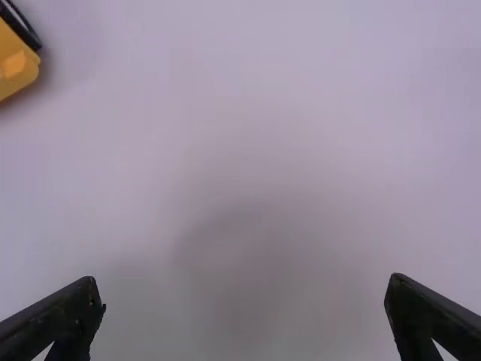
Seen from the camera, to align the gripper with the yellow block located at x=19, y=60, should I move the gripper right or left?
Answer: left
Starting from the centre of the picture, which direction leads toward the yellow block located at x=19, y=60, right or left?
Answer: left
